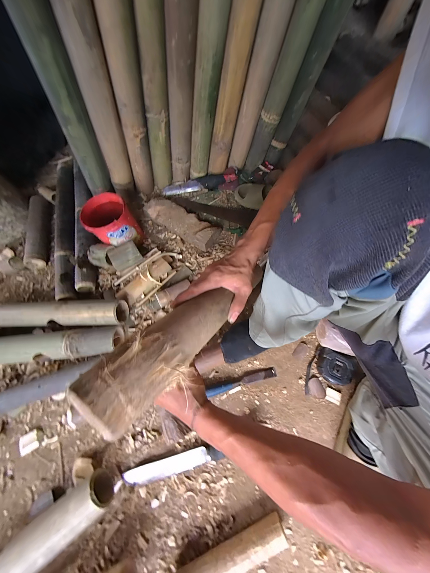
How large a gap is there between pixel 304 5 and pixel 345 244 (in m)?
0.757

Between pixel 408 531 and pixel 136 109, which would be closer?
pixel 408 531

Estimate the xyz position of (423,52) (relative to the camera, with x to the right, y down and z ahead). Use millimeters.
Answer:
(188, -211, 175)

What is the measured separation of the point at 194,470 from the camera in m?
0.471

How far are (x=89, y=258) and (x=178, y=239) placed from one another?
0.988 ft

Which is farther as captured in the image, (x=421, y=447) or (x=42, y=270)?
(x=42, y=270)

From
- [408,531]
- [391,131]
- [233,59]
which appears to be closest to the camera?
[408,531]

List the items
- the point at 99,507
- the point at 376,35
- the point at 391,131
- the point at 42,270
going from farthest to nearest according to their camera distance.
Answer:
the point at 376,35 > the point at 42,270 > the point at 99,507 > the point at 391,131

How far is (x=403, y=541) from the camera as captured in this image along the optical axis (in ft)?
0.506

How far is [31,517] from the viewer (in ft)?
1.454

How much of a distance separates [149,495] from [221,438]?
39.9 cm

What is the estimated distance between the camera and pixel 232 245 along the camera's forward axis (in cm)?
71.3

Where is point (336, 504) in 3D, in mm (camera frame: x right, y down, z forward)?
(113, 203, 181)

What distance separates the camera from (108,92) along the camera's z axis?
1.572 feet

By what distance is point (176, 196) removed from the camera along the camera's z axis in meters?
0.810

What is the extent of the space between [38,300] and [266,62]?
1.045 metres

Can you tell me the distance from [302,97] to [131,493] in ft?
4.044

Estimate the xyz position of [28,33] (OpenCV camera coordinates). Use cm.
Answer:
(-35.1, -47.7, 36.7)

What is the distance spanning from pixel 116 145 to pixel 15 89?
53.8 centimetres

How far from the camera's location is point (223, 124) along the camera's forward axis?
677mm

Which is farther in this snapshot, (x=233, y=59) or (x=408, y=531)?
(x=233, y=59)

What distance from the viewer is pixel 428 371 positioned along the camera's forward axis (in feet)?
0.759

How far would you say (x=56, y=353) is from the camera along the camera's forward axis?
53.8cm
